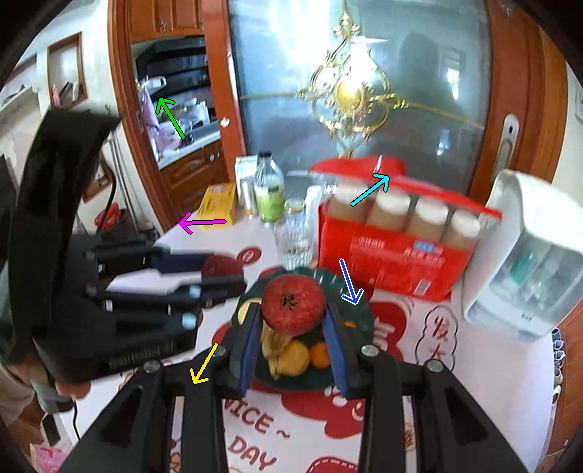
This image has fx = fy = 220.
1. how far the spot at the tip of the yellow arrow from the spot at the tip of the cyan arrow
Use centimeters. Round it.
33 cm
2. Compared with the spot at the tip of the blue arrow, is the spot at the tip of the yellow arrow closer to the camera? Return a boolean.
true
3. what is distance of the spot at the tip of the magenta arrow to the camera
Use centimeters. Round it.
63 cm
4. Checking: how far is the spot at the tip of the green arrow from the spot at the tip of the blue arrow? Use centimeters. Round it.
194 cm
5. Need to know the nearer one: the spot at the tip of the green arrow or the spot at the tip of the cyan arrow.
the spot at the tip of the cyan arrow
